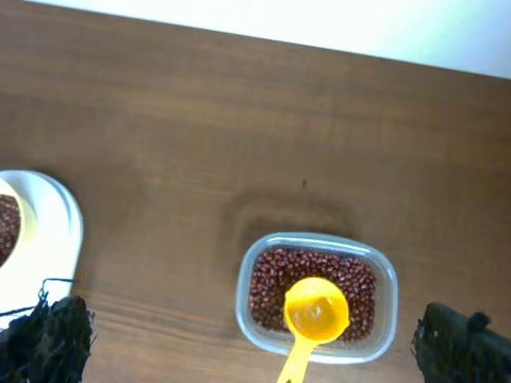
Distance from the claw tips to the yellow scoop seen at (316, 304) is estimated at 28 centimeters.
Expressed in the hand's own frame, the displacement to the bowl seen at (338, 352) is 8 centimeters right, 21 centimeters down and 17 centimeters forward.
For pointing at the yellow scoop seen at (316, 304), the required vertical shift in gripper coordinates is down.
